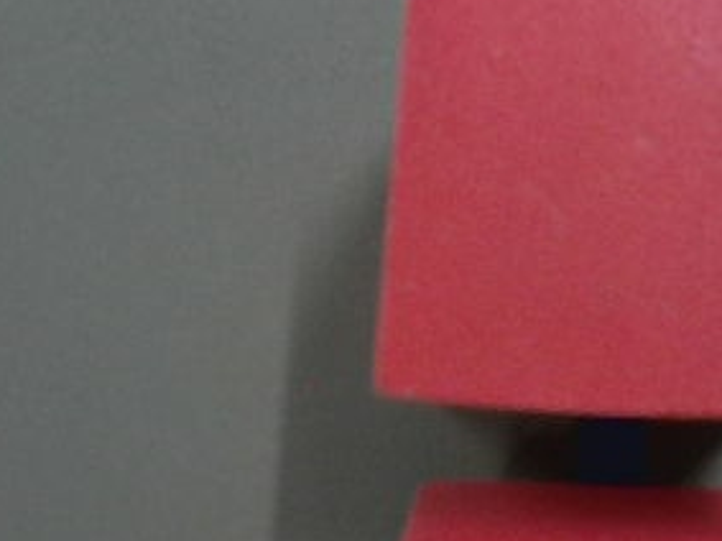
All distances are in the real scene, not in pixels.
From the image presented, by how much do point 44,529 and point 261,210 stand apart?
59 mm

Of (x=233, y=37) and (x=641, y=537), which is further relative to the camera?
(x=233, y=37)

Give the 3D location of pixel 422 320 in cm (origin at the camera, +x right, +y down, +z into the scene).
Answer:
(0.7, 0.5, 13.0)

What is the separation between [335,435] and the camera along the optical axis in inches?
7.16

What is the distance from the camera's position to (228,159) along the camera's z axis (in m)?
0.19

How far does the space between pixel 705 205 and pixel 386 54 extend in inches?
2.87

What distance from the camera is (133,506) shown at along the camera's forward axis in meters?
0.19

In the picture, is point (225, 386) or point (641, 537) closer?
point (641, 537)

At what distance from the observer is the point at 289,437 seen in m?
0.18

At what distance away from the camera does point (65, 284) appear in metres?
0.19

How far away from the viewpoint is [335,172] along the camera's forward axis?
18.5cm

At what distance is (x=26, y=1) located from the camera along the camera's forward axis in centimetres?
19.4

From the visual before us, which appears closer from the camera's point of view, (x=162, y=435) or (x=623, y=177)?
(x=623, y=177)

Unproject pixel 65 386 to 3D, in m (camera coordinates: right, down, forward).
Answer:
(-0.045, 0.018, 0.189)

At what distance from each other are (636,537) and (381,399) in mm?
56

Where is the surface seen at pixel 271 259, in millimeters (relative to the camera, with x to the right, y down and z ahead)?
(-14, -2, 185)

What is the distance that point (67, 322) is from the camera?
18.9cm

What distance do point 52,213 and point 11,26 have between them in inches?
1.22

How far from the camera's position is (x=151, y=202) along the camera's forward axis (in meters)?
0.19

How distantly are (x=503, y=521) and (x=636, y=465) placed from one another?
4.2 cm

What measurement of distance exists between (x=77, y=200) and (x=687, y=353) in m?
0.10
